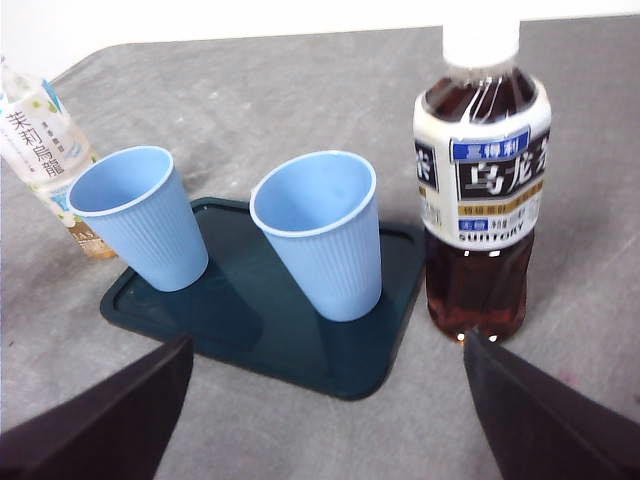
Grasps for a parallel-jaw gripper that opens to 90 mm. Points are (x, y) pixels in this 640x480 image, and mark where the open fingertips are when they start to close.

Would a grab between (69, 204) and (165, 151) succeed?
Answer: No

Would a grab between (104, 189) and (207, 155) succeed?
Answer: No

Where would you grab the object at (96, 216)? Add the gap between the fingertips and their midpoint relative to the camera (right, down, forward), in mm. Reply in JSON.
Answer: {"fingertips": [[83, 236], [190, 176]], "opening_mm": 90, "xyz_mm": [-147, -26, 352]}

